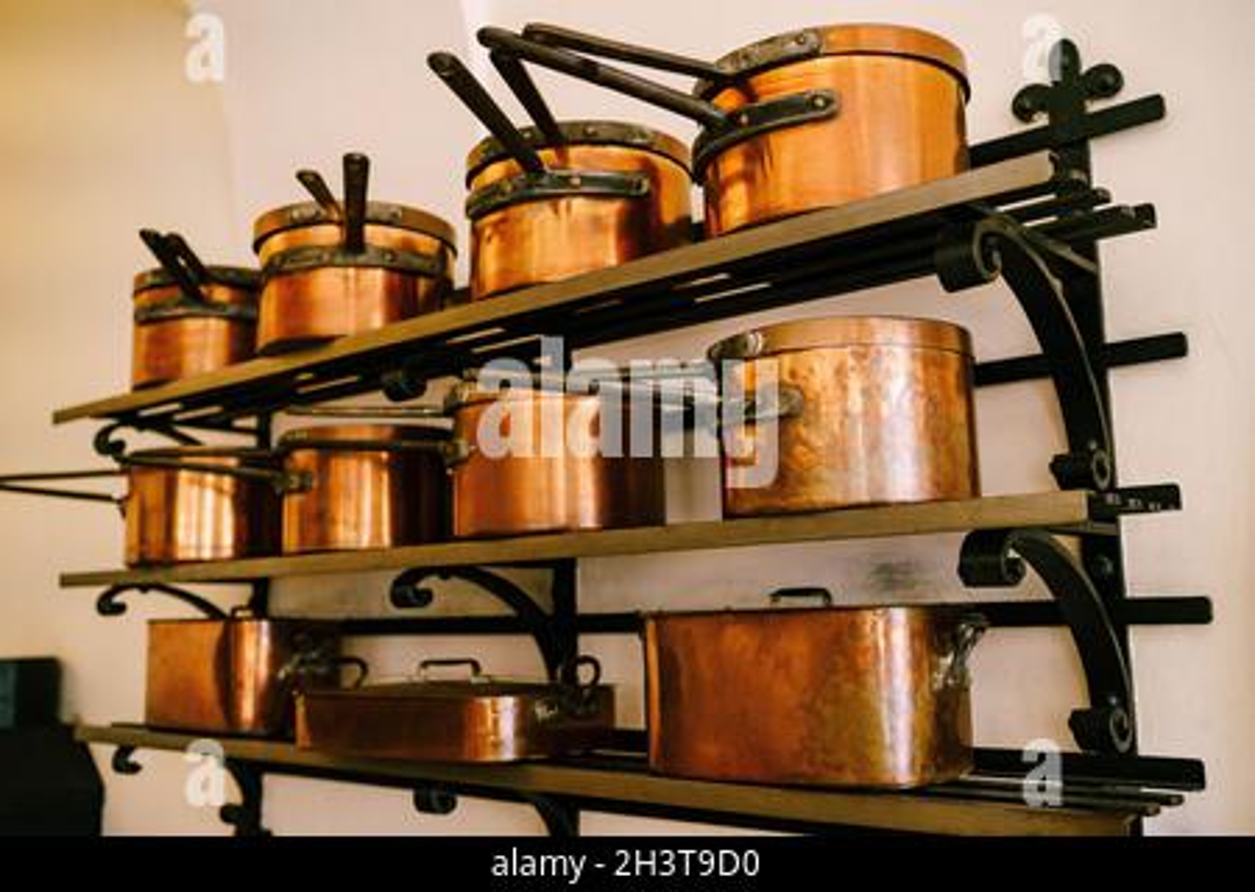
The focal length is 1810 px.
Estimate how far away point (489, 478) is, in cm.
205.3
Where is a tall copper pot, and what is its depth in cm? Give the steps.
Location: (810, 695)
Endpoints: (648, 695), (969, 695)
Apparent size = 969 − 648 = 321 px
Real size ≈ 31.6 cm
Depth = focal length × real size / apparent size = 1810 × 31.6 / 321 = 178.2 cm
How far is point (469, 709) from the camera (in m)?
2.054
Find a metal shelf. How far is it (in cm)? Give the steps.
Location: (698, 801)
Endpoints: (79, 734), (1175, 801)
Apparent size = √((1175 − 79)² + (801 − 734)²) = 1098 px
Real size ≈ 107.9 cm
Depth = focal length × real size / apparent size = 1810 × 107.9 / 1098 = 177.9 cm
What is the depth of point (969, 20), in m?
2.093
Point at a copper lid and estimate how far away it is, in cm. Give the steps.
Location: (840, 48)
Endpoints: (715, 62), (955, 45)
Apparent size = √((955 − 715)² + (62 − 45)²) = 241 px
Real size ≈ 23.6 cm
Depth = focal length × real size / apparent size = 1810 × 23.6 / 241 = 177.2 cm
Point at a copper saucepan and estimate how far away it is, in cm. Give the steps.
Location: (793, 110)
Endpoints: (481, 37), (966, 137)
Apparent size = √((966 − 481)² + (137 − 37)²) = 495 px
Real size ≈ 48.8 cm
Depth = focal length × real size / apparent size = 1810 × 48.8 / 495 = 178.4 cm
